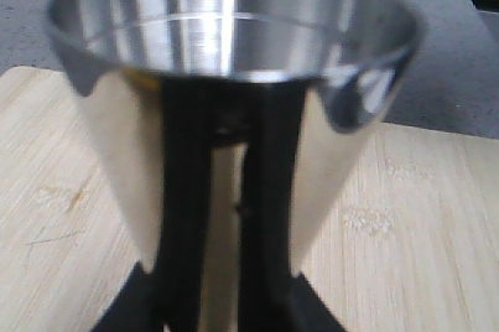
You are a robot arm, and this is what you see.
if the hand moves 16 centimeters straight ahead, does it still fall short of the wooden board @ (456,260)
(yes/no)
No.

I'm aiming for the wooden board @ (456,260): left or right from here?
Right.

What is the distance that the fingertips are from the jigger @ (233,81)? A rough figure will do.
Approximately 7 centimeters.

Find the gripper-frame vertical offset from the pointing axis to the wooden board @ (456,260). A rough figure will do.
Down: 5 centimeters.

